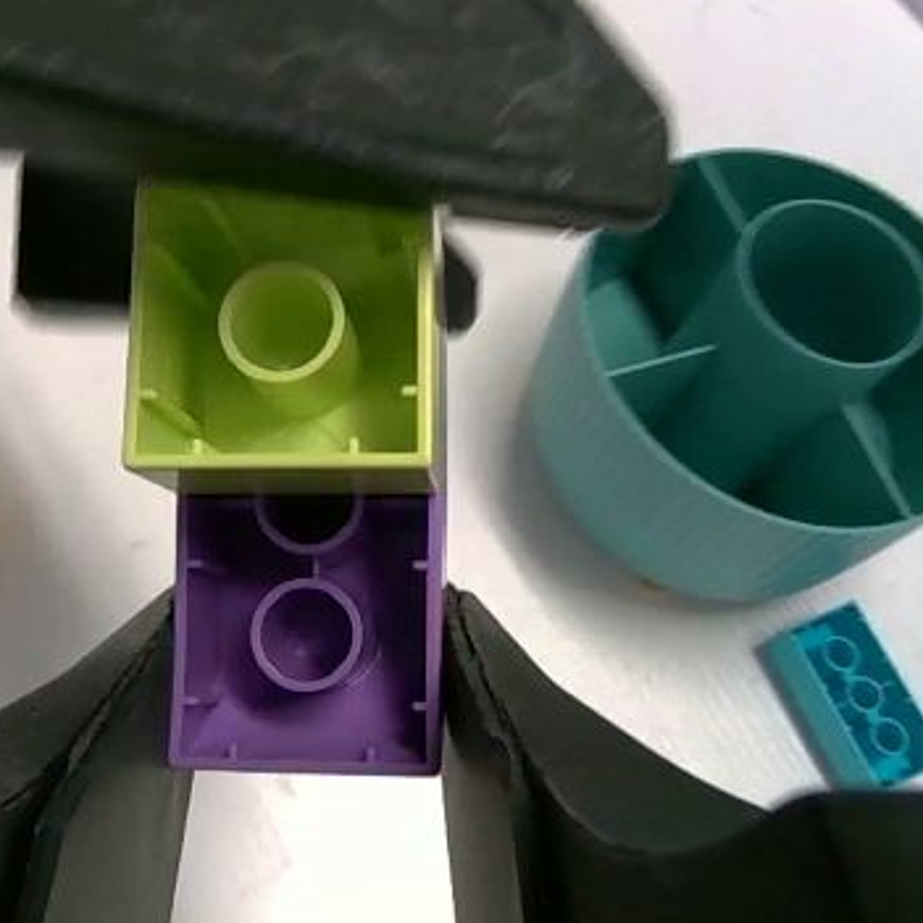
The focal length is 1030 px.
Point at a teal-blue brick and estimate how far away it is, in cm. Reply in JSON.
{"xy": [863, 700], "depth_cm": 37.3}
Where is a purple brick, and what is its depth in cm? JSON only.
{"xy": [306, 632], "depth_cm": 12.6}
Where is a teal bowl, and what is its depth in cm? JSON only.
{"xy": [679, 514], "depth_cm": 32.8}
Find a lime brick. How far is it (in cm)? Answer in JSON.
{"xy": [287, 332], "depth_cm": 12.0}
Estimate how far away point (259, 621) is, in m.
0.120
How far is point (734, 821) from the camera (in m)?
0.069
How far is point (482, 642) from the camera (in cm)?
12.2
